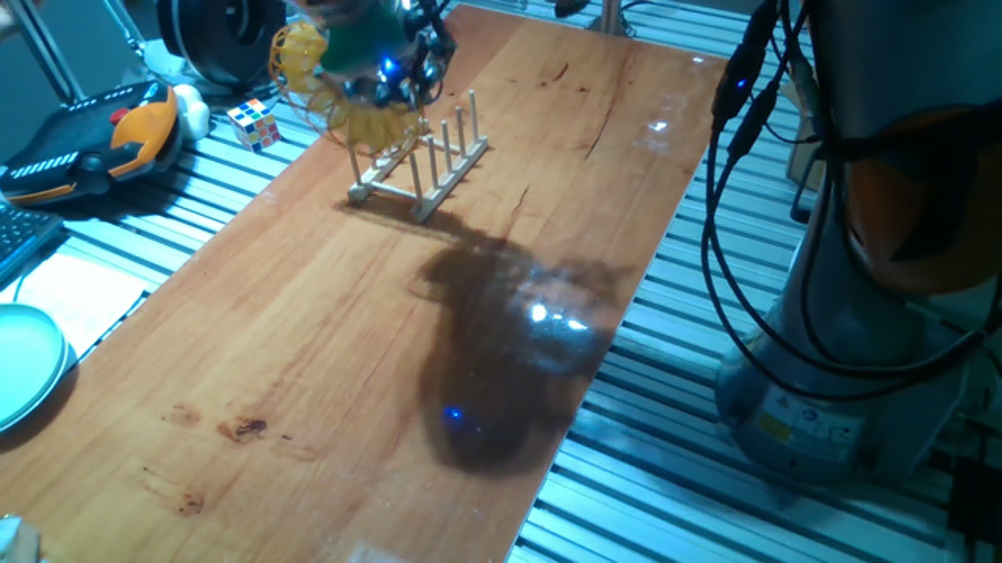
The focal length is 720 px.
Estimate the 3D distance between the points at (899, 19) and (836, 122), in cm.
8.1
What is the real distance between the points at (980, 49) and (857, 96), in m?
0.069
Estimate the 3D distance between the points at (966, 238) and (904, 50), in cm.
12.8
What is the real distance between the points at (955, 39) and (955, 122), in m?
0.050
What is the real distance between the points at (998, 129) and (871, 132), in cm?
6.8
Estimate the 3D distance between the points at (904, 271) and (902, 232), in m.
0.030
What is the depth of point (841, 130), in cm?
48.8
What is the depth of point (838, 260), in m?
0.559
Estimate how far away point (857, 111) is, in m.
0.470
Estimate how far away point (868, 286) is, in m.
0.528
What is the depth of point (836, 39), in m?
0.460
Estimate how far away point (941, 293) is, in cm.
48.8
